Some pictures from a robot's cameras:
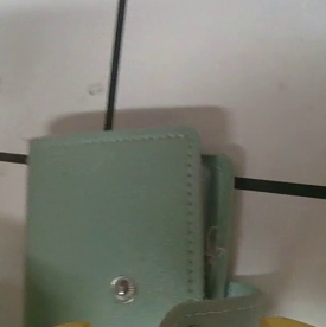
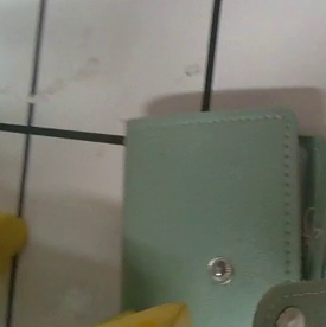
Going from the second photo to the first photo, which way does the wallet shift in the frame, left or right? Left
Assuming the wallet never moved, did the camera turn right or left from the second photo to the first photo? Right
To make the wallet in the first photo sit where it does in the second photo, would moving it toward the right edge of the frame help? Yes
